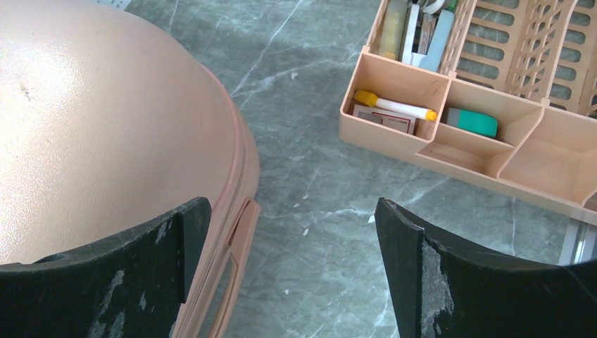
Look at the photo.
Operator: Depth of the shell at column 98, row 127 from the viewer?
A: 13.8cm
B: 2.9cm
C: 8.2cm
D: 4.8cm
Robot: A
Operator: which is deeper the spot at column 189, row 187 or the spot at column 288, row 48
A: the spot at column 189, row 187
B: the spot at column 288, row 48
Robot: B
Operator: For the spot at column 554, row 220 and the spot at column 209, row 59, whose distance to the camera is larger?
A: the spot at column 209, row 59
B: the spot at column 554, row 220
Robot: A
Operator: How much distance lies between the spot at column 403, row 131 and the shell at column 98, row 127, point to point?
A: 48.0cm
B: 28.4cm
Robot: B
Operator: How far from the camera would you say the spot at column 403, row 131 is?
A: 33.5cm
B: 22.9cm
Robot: A
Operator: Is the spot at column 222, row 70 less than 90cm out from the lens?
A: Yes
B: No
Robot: A
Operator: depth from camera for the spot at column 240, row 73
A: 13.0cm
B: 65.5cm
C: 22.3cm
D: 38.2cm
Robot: D
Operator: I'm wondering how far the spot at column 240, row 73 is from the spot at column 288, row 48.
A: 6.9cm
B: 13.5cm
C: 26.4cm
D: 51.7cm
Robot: A
